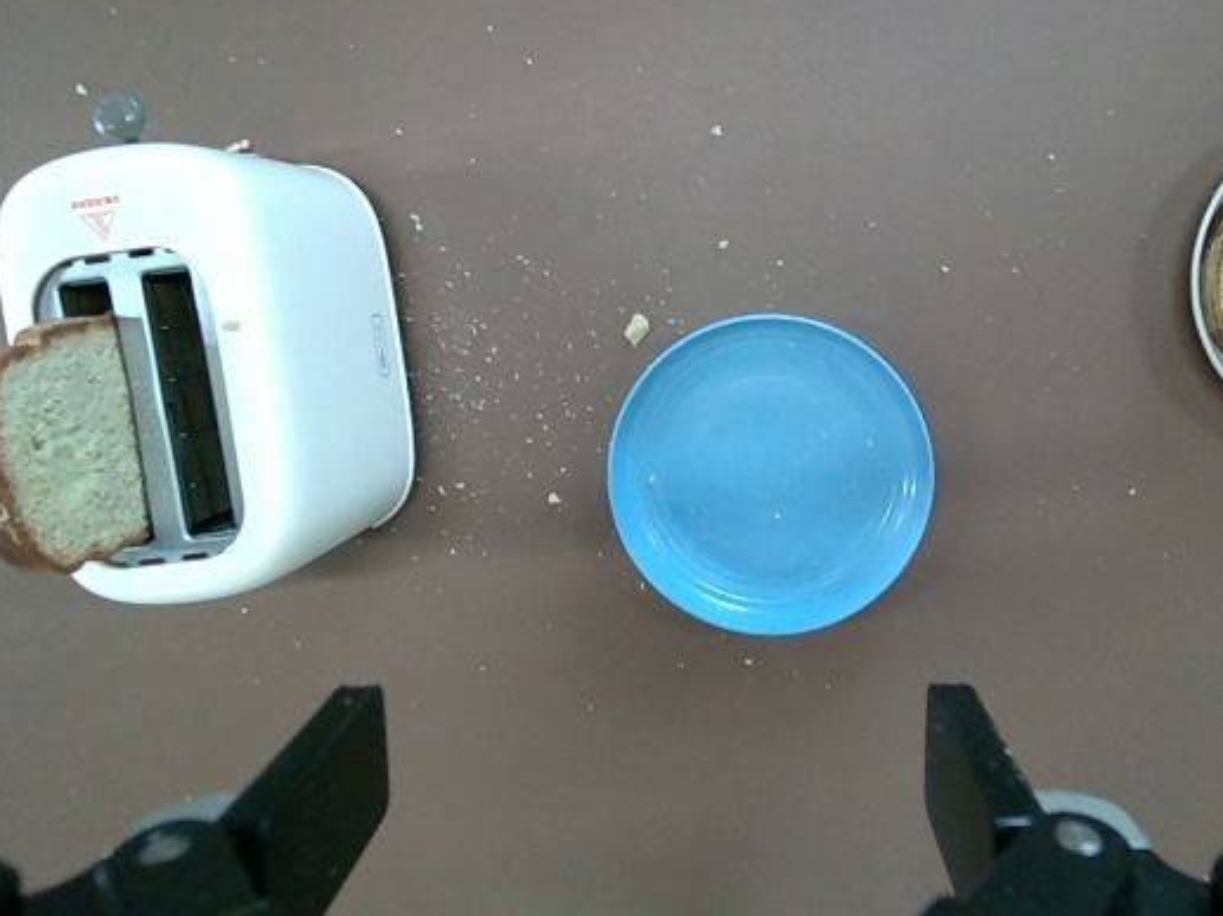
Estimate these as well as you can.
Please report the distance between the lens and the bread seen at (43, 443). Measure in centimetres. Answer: ~38.3 centimetres.
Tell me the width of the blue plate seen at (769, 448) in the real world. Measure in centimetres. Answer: ~19.7 centimetres.
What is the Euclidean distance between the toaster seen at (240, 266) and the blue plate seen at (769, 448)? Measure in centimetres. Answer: ~31.0 centimetres.
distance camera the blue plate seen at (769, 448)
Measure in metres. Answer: ~0.571 metres.
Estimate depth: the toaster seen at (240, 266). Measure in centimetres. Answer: ~42.4 centimetres.
